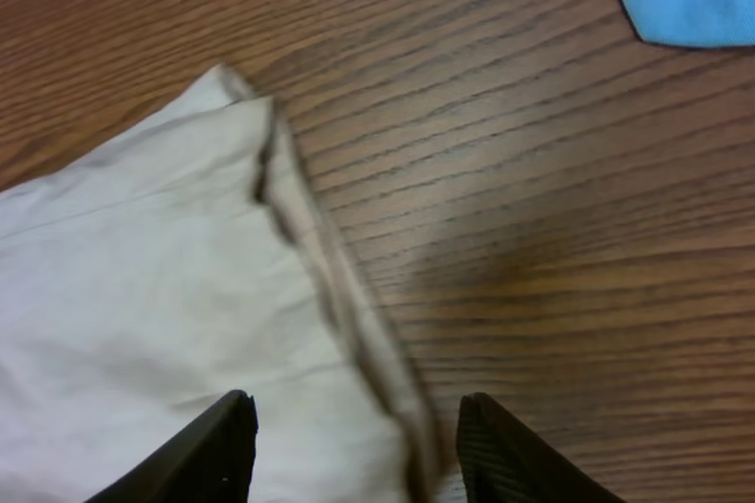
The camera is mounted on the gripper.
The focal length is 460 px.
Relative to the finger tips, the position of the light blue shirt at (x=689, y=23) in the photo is higher.
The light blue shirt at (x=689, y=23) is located 19 centimeters from the end effector's fingertips.
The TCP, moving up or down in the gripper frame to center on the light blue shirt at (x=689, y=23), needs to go 8 centimeters up.
